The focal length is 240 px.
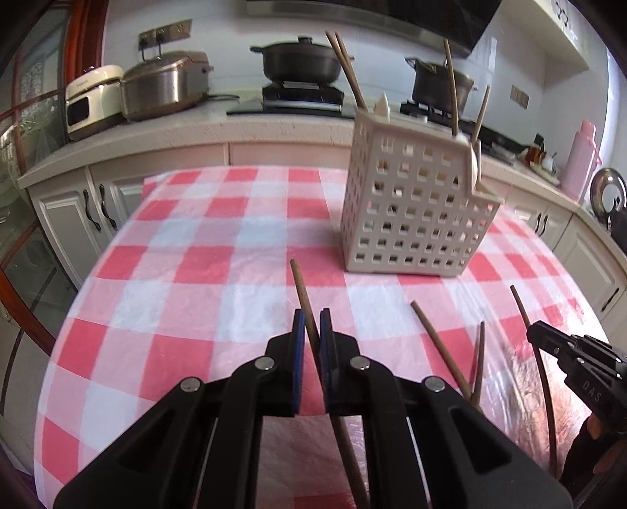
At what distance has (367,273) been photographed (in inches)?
9.52

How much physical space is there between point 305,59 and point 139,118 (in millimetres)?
488

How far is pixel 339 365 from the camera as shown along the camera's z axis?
0.082 metres

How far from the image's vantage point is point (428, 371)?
0.162 meters

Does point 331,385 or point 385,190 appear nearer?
point 331,385

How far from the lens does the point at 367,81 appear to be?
0.785 meters

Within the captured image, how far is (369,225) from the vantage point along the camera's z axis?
202 millimetres

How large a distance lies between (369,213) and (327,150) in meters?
0.284

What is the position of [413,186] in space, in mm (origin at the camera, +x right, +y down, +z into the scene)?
(79, -56, 174)

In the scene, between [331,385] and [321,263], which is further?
[321,263]

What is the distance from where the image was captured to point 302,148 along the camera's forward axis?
41.7 centimetres

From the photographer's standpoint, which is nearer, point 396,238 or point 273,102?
point 396,238

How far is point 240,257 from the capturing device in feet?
0.799

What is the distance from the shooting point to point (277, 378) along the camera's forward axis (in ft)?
0.247

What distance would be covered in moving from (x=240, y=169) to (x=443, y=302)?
1.310 ft

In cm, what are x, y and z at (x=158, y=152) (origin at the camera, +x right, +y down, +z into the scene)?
(-31.0, -21.1, 38.1)

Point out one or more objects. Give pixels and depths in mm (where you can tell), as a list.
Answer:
- kitchen counter (196, 129): 357 mm
- stove (303, 96): 533 mm
- beige perforated utensil basket (415, 204): 184 mm
- rice cooker (90, 102)
- pink flask (582, 157)
- brown chopstick (302, 294)

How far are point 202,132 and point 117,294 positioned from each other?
31.8cm
